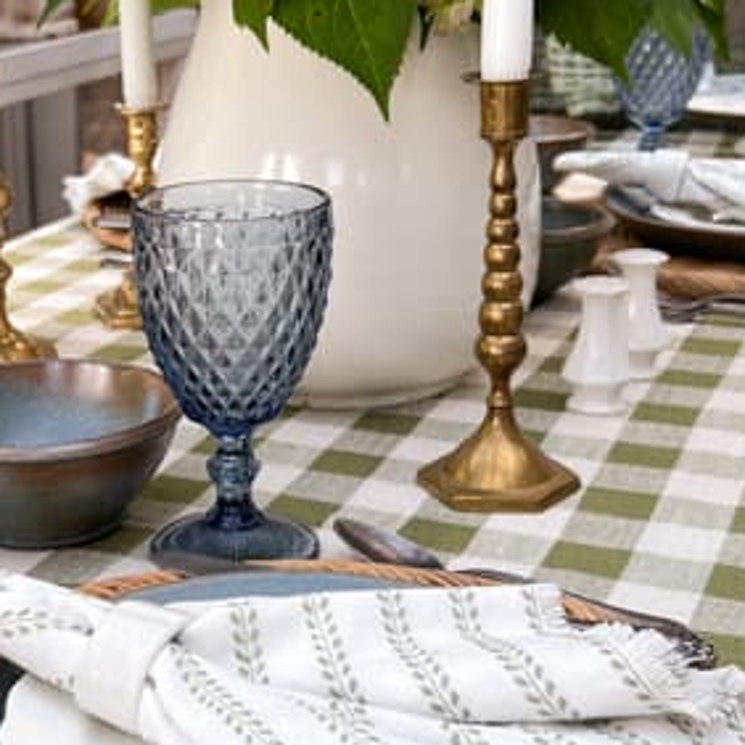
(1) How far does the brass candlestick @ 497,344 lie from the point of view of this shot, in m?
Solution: The camera is 1.173 m from the brass candlestick @ 497,344.
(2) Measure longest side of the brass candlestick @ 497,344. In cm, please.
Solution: Somewhere around 20.3 cm.
